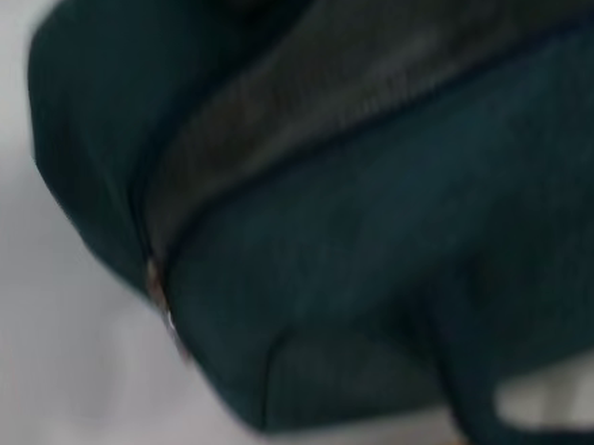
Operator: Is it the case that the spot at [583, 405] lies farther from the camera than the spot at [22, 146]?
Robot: No
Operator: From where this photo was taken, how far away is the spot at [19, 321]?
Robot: 42.3 cm
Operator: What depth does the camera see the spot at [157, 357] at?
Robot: 39.7 cm
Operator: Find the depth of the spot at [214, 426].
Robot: 37.4 cm
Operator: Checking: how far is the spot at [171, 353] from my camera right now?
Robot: 39.7 cm
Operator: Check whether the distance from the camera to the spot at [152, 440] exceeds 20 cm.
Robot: Yes
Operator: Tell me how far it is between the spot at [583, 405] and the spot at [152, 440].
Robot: 19.1 cm
